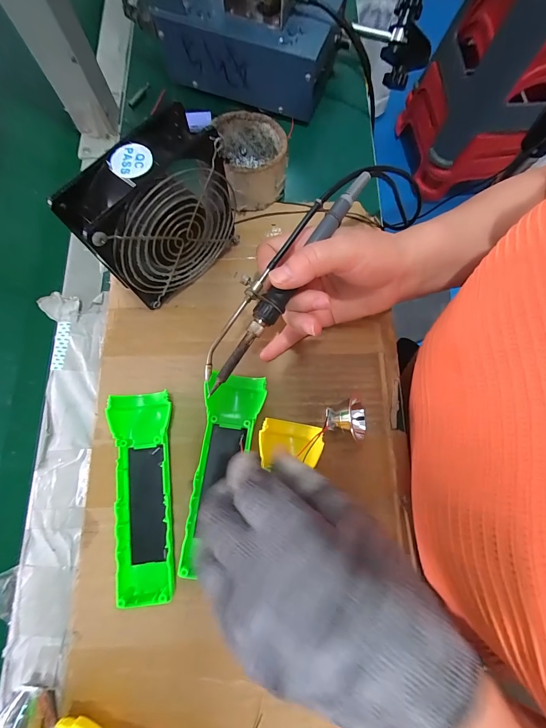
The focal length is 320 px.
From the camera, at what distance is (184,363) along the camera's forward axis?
30.3 centimetres

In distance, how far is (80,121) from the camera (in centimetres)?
36.1

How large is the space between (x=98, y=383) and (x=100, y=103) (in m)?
0.307

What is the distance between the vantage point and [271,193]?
33.3 centimetres

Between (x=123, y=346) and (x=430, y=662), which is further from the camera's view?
(x=123, y=346)

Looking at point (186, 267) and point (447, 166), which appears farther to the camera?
point (447, 166)

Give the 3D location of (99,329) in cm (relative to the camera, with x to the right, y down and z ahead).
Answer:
(-17.4, -3.5, 31.7)

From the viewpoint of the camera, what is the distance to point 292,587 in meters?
0.131

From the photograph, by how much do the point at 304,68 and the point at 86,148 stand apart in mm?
260

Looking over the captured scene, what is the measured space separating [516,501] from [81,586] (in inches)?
12.60

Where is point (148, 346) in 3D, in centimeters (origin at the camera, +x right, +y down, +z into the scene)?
(-12.0, -1.7, 30.5)

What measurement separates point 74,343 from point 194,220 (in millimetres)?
173

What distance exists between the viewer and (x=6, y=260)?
2.263 ft

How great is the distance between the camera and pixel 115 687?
0.787 ft

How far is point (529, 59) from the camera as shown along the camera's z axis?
2.658 ft

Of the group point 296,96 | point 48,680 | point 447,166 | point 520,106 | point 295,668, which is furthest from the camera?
point 447,166

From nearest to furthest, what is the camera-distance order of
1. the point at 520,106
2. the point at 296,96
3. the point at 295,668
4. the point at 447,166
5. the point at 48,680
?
the point at 295,668 < the point at 48,680 < the point at 296,96 < the point at 520,106 < the point at 447,166

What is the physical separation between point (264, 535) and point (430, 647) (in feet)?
0.269

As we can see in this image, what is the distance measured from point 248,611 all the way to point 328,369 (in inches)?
8.02

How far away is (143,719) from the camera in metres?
0.235

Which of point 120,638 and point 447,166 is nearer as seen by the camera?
point 120,638

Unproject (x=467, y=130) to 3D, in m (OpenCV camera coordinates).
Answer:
(0.598, -0.715, 0.972)

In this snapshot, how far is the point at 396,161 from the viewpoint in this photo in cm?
137.7
